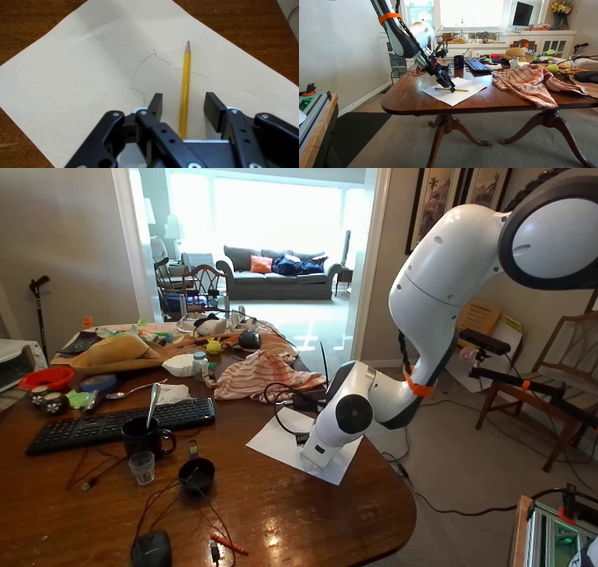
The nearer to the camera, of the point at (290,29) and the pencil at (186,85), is the pencil at (186,85).
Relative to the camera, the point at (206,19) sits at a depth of 8.7 inches.
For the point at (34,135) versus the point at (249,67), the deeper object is the point at (249,67).
